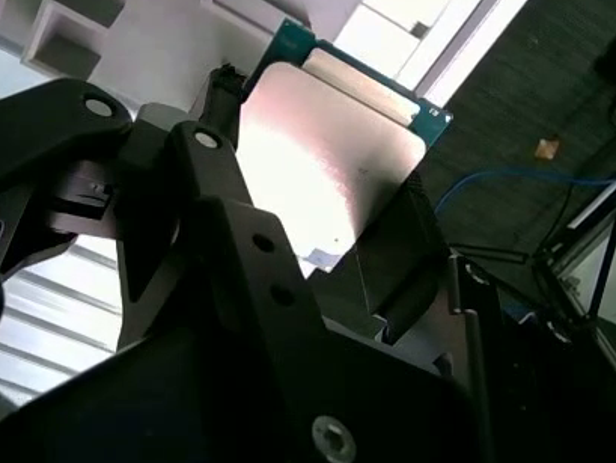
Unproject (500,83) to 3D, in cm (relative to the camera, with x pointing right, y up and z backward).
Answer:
(39.6, 30.5, -124.6)

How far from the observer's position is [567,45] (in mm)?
1200

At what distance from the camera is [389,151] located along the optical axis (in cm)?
15.1

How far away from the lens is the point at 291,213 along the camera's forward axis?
0.153m

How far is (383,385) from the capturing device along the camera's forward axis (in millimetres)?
88

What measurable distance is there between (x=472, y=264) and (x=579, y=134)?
132.1cm

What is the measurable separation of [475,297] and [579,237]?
1321 mm

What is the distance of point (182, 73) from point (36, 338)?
25.1 centimetres

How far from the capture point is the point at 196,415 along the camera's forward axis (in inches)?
2.76

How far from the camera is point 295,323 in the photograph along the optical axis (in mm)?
79

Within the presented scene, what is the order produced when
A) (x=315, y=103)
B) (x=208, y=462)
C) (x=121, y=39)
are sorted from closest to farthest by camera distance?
(x=208, y=462)
(x=315, y=103)
(x=121, y=39)

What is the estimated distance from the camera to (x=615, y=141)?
1.323 meters

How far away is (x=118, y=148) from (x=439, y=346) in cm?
6.8

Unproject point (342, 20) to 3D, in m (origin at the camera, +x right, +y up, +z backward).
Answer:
(0.018, 0.111, -0.311)

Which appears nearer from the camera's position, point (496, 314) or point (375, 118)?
point (496, 314)

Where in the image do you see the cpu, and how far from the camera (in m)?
[335,141], 0.148 m

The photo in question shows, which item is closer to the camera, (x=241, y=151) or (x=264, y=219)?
(x=264, y=219)

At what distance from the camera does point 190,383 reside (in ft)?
0.240
